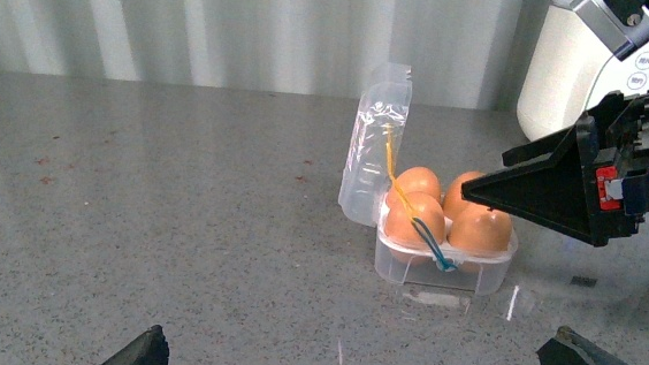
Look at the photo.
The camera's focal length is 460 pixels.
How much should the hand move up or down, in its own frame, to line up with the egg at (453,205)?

down: 7.8 cm

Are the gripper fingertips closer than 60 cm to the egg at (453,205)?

yes

